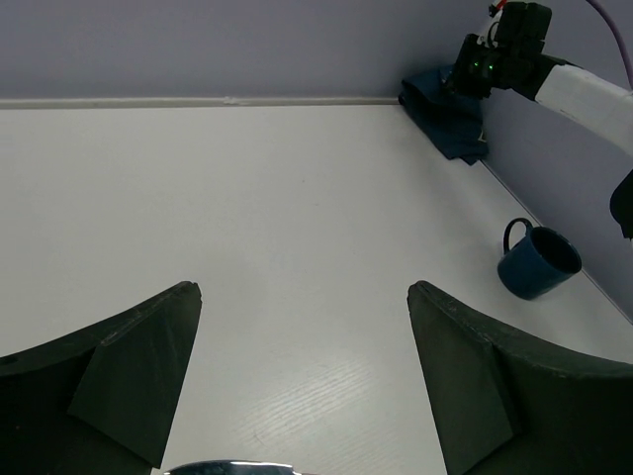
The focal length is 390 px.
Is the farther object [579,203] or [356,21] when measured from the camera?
[579,203]

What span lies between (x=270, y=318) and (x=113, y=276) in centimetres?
17.8

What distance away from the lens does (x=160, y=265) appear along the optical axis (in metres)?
0.45

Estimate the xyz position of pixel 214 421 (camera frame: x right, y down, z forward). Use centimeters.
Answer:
(-10.0, 16.9, 36.6)

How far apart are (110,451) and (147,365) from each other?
23mm

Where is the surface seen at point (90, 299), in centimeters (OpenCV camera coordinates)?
(-23.6, 5.8, 39.6)

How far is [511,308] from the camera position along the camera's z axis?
59.5cm

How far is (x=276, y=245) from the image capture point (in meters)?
0.52

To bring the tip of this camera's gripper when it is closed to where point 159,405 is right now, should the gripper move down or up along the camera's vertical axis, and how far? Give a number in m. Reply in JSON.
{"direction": "down", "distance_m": 0.031}

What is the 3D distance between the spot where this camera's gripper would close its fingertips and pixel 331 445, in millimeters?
303

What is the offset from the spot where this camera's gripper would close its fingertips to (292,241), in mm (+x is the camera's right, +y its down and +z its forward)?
(-31, -18, 381)

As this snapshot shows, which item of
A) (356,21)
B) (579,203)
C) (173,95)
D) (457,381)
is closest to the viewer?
(457,381)

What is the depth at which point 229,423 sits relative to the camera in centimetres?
36.9

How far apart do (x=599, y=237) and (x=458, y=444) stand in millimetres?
814

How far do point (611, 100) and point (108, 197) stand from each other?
0.63m

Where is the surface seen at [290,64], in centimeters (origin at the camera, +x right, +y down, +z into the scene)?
(-5.3, -32.6, 70.5)

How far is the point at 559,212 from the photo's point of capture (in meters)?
0.79

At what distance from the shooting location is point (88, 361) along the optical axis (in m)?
0.08

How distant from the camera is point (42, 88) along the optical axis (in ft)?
1.79

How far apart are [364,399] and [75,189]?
0.42 meters

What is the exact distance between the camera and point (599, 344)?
609 mm

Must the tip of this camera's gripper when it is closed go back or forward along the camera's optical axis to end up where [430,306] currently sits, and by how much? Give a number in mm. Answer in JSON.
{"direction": "back", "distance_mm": 28}

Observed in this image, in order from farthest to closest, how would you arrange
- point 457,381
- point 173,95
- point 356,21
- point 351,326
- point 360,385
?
1. point 356,21
2. point 173,95
3. point 351,326
4. point 360,385
5. point 457,381

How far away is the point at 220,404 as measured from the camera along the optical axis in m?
0.38

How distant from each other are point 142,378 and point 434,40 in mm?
904

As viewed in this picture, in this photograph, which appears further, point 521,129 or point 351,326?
point 521,129

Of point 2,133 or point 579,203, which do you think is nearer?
point 2,133
